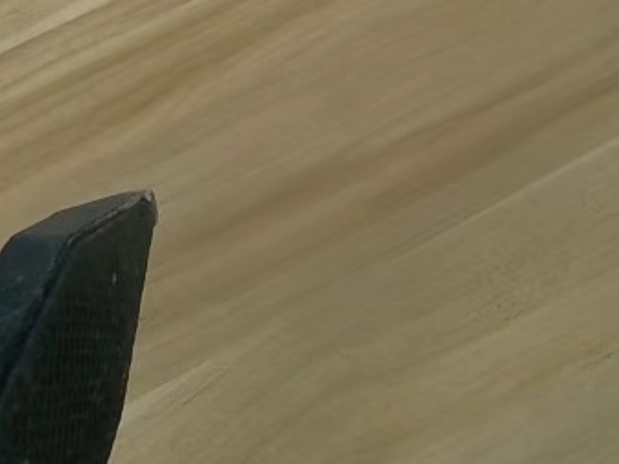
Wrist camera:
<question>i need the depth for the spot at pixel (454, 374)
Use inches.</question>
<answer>10.1 in.</answer>
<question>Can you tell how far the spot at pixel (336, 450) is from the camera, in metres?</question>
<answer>0.255 m.</answer>
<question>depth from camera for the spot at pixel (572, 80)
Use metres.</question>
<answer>0.277 m.</answer>
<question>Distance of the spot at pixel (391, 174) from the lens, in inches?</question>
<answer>10.9 in.</answer>
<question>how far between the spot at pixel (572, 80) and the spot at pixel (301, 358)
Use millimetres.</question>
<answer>149 mm.</answer>
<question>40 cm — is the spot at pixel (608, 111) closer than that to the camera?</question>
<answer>Yes.</answer>
